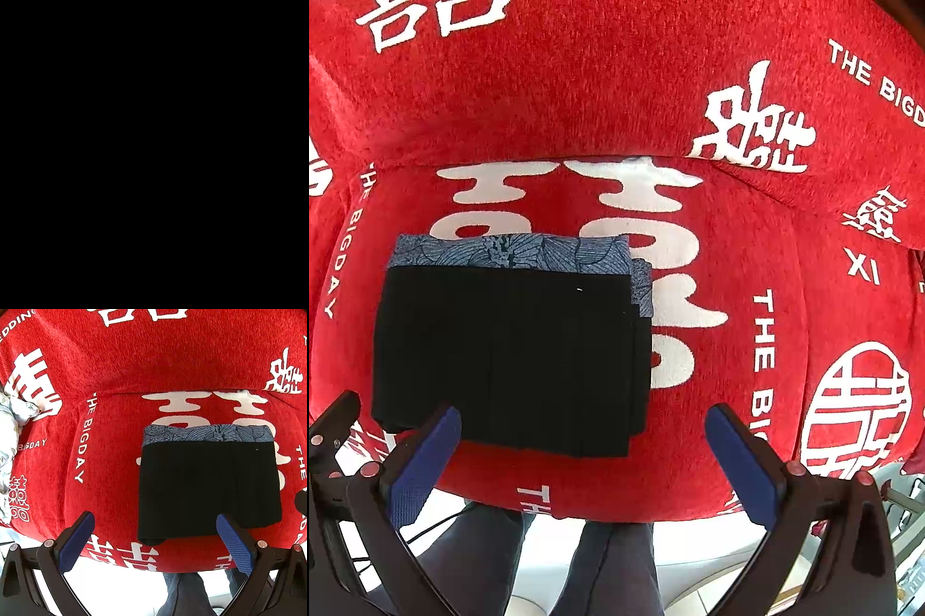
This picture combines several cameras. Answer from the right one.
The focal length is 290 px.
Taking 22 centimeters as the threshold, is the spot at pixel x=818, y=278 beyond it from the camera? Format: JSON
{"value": true}
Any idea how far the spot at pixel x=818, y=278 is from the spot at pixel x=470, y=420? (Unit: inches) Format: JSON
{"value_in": 22.6}
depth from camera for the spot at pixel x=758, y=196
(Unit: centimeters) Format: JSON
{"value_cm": 44.6}
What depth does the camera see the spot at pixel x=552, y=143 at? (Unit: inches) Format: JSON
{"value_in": 14.9}
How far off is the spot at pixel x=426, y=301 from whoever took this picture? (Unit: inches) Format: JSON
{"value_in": 10.9}
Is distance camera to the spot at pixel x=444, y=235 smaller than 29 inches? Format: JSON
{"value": true}
